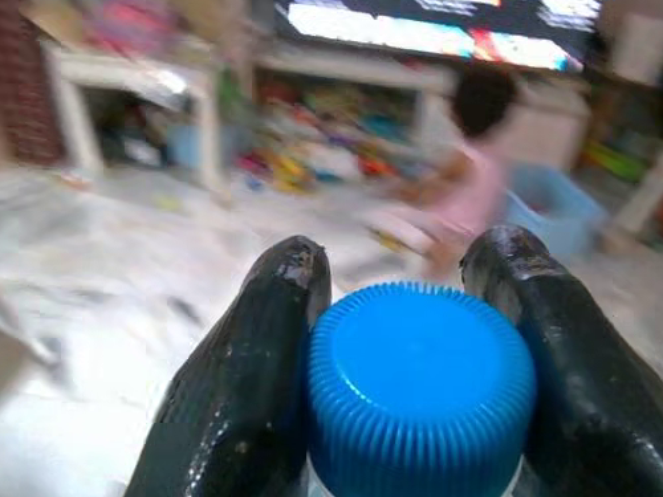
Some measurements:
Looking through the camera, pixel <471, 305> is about 2.8 inches away.
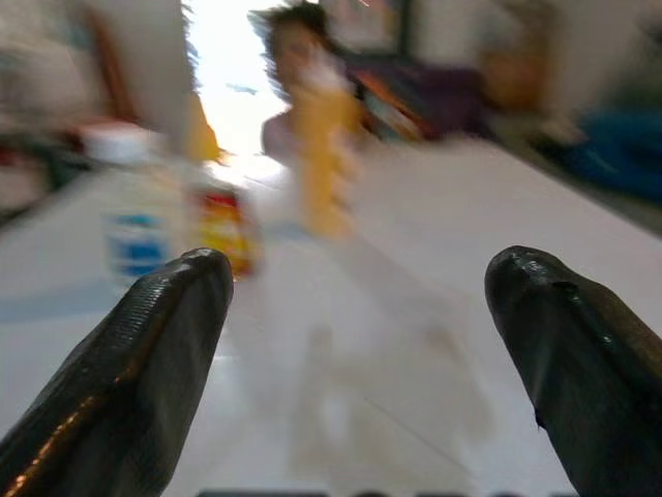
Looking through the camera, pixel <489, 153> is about 35.4 inches away.
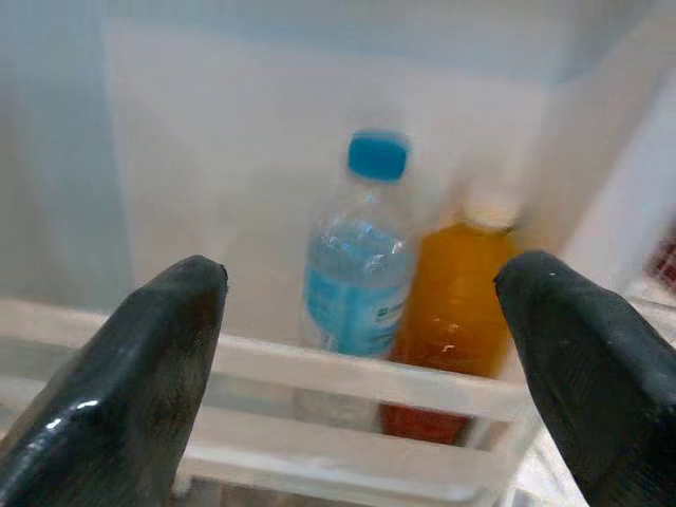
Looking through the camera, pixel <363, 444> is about 9.4 inches away.
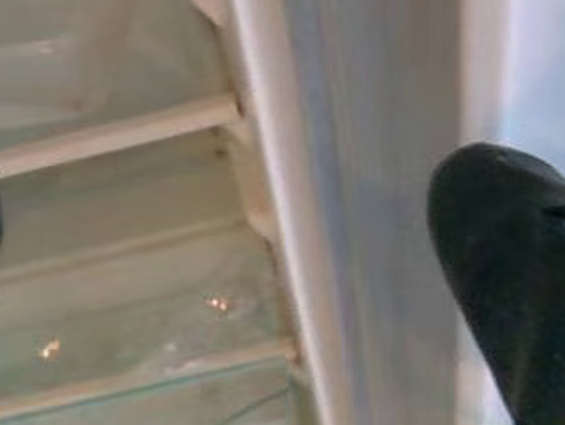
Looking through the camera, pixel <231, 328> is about 18.7 inches away.
